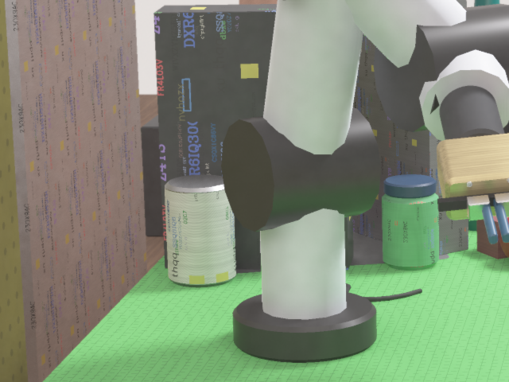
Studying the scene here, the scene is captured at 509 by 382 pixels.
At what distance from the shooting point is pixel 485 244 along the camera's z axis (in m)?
2.21

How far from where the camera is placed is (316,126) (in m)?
1.81

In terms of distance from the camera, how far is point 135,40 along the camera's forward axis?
12.814ft

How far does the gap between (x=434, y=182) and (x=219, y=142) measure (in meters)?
0.24

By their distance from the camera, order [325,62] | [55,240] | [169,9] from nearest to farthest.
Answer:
[325,62]
[169,9]
[55,240]

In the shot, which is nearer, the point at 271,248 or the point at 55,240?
the point at 271,248

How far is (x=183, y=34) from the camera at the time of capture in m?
2.13

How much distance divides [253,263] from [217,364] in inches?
13.16

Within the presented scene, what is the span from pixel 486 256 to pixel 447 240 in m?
0.05

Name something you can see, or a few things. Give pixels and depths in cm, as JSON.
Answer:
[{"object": "can", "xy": [199, 231], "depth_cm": 209.7}]

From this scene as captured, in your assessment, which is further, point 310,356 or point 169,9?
point 169,9

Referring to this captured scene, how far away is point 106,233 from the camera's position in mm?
3722

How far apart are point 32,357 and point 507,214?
1.82m

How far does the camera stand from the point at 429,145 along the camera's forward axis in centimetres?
217.6

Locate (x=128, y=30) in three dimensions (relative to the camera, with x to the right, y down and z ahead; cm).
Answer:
(-24.8, -31.5, 385.3)

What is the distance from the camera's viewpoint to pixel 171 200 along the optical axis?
2.10 meters

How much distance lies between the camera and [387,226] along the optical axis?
2.15m

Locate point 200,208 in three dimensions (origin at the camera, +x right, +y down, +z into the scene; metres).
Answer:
(-0.058, 0.018, 2.091)
